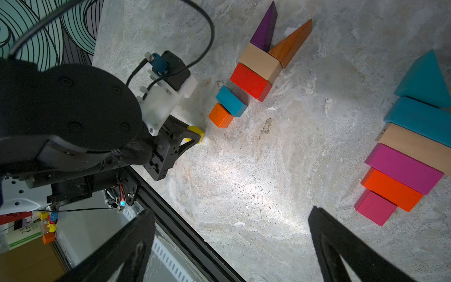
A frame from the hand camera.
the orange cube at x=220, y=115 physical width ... 3.8 cm
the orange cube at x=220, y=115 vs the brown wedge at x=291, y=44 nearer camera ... the brown wedge
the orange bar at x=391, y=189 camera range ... 19.0 cm
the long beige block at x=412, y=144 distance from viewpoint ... 18.0 cm
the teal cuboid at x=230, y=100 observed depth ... 26.4 cm
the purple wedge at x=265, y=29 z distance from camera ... 24.1 cm
